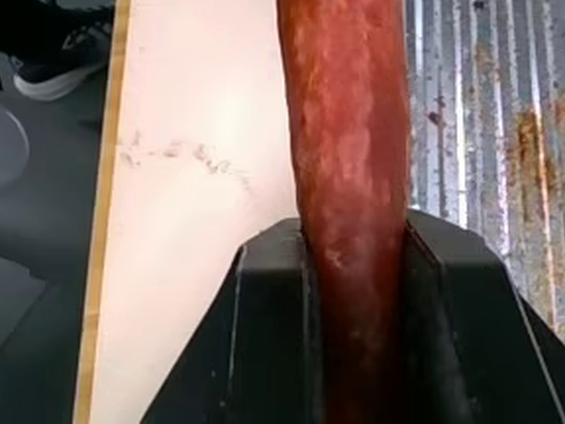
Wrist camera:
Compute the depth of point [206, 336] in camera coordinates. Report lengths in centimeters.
Close to 7.2 cm.
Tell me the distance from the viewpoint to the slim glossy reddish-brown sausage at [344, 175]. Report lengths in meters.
It's about 0.087 m away.
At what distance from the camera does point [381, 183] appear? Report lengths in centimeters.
It's 8.7 cm away.
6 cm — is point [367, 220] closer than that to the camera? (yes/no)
no
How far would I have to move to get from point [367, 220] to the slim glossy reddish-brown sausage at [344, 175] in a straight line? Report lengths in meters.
0.006 m
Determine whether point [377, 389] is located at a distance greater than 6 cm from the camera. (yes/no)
yes
